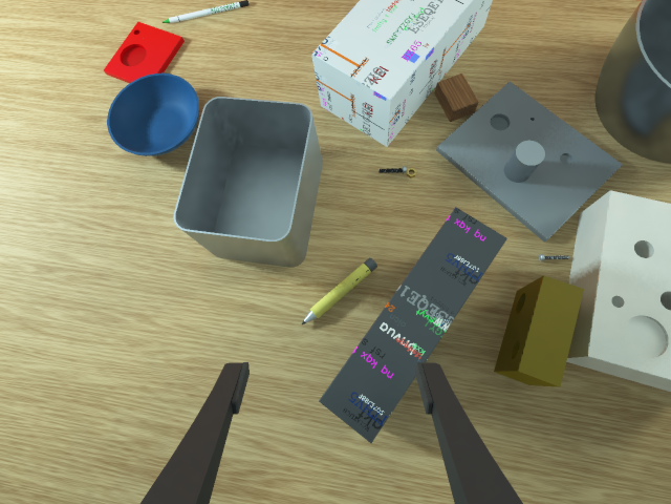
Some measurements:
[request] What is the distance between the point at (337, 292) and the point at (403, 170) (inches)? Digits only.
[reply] 6.4
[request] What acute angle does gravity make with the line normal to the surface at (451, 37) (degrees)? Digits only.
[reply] 90
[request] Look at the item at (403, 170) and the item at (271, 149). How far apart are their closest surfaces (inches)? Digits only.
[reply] 2.7
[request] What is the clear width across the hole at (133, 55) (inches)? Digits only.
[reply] 1.5
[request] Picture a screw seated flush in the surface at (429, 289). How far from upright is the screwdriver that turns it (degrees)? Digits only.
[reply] 0
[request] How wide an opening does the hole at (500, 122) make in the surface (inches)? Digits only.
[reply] 0.9
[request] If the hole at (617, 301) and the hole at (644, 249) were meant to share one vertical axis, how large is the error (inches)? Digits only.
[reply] 2.3
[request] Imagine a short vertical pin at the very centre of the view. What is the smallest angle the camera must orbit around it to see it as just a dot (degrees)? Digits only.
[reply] 17
